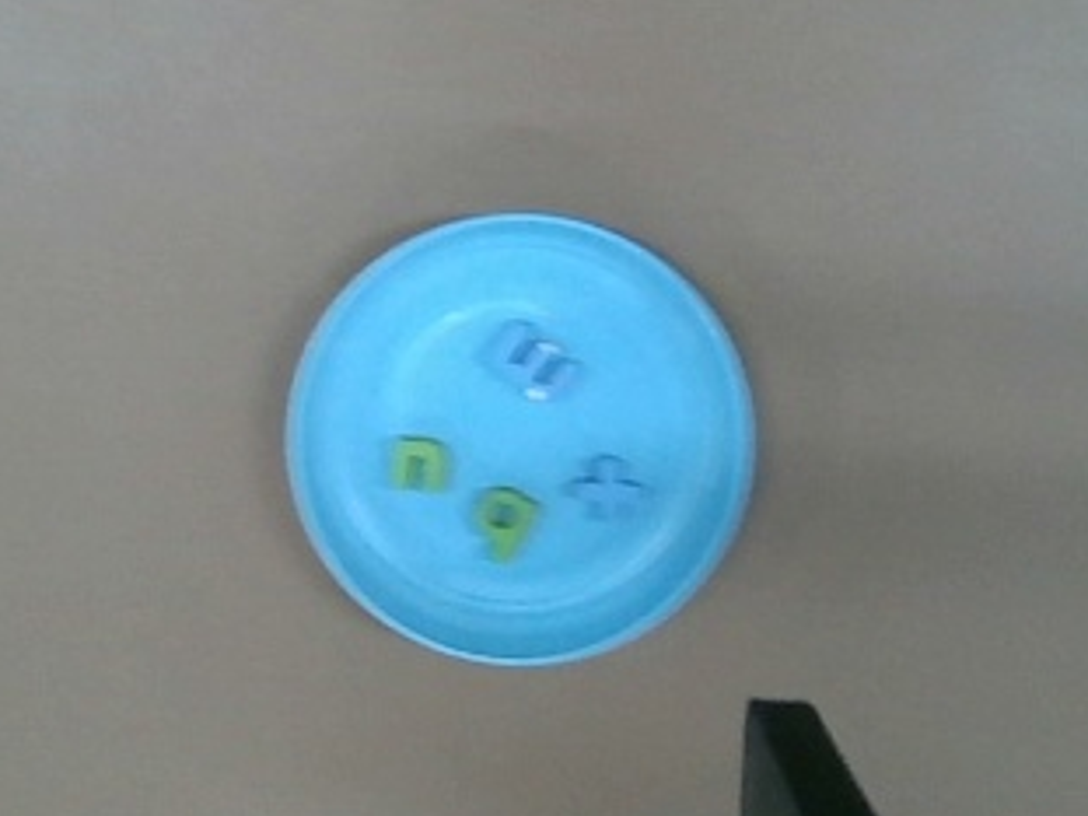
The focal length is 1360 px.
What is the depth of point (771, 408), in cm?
61.3
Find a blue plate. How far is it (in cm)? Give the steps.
Position in the image: (523, 439)
Edge pixels: (288, 439), (753, 439)
Size in the image = 753 - 288 = 465 px
Real size: about 20.2 cm
Distance from the camera = focal length * real size / size in the image = 1360 * 20.2 / 465 = 59.1 cm
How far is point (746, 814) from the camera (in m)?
0.152
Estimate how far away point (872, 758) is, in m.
0.626
